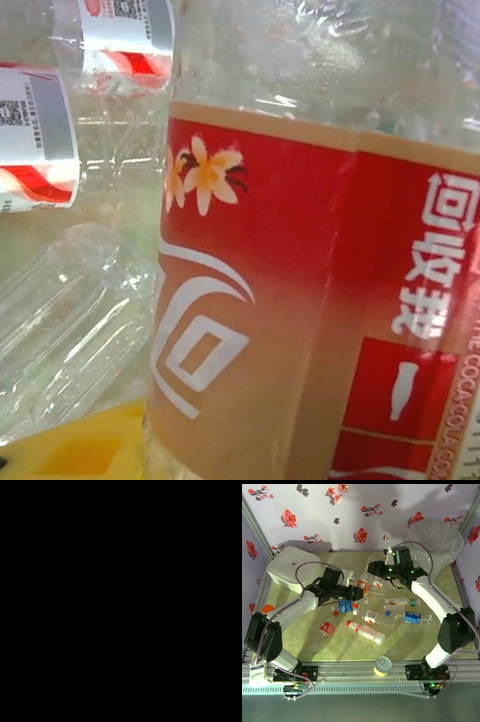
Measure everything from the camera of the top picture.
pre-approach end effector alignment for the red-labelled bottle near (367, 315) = Right 0.7 cm and up 4.0 cm.
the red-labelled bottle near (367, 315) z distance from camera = 5.2 cm.
